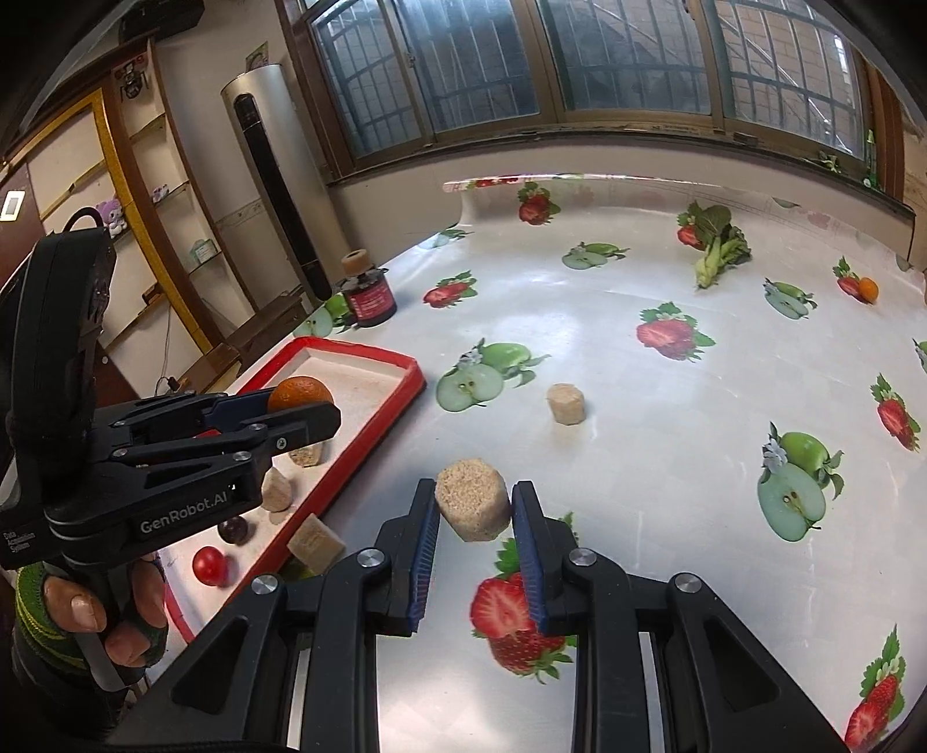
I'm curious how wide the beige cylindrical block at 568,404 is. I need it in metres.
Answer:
Approximately 0.024 meters.
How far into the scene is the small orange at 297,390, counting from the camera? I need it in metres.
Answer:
Approximately 0.168 meters.
